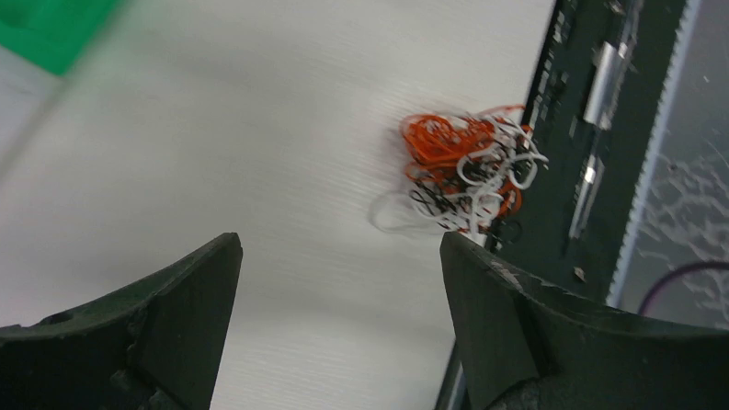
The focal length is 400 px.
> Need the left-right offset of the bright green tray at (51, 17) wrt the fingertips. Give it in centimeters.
16.0 left
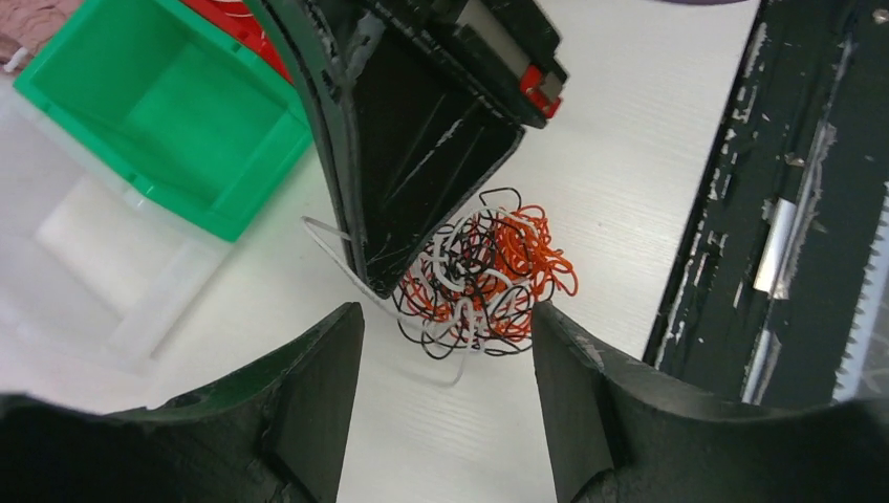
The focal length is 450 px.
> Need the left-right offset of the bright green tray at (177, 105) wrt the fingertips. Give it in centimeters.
23.5 left
